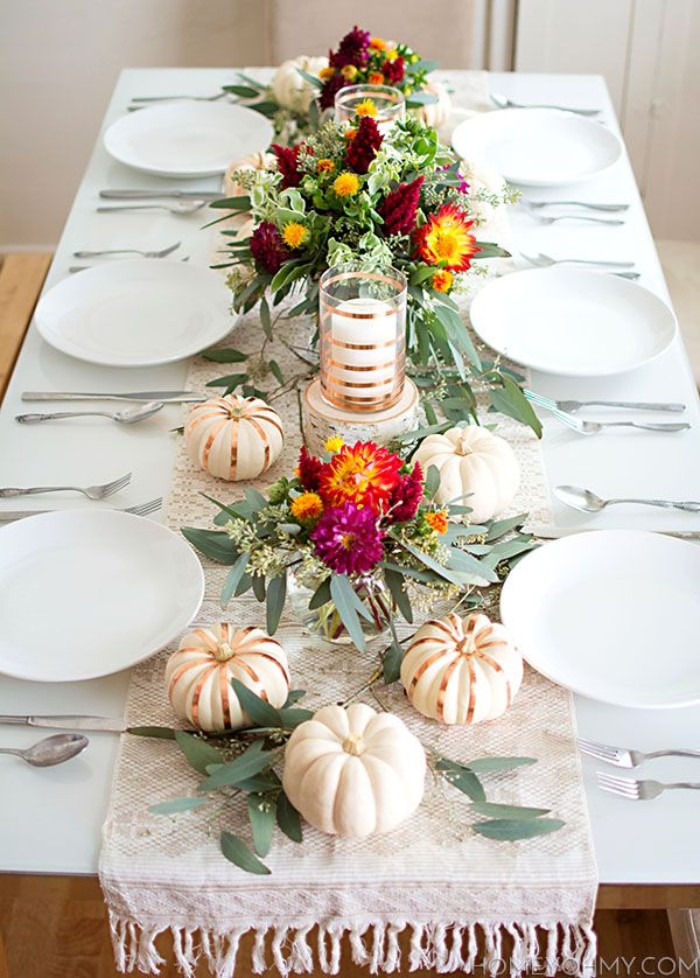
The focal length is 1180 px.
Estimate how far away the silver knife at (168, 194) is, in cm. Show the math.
Opposite edges: (98, 194), (223, 194)
Physical span across the view ≈ 20.4 cm
Apparent span = 223 - 98 = 125 px
Depth = focal length · physical span / apparent span = 1180 · 20.4 / 125 = 192.6 cm
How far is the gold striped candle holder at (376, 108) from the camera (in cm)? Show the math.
Opposite edges: (334, 99), (405, 113)
Physical span across the view ≈ 10.5 cm
Apparent span = √((405 - 334)² + (113 - 99)²) = 72 px
Depth = focal length · physical span / apparent span = 1180 · 10.5 / 72 = 172.1 cm
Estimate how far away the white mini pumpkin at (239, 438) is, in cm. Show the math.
Opposite edges: (184, 438), (283, 438)
Physical span across the view ≈ 10.8 cm
Apparent span = 283 - 184 = 99 px
Depth = focal length · physical span / apparent span = 1180 · 10.8 / 99 = 128.7 cm
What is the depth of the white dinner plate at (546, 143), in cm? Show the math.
Opposite edges: (452, 147), (621, 147)
Physical span across the view ≈ 29.3 cm
Apparent span = 621 - 452 = 169 px
Depth = focal length · physical span / apparent span = 1180 · 29.3 / 169 = 204.6 cm
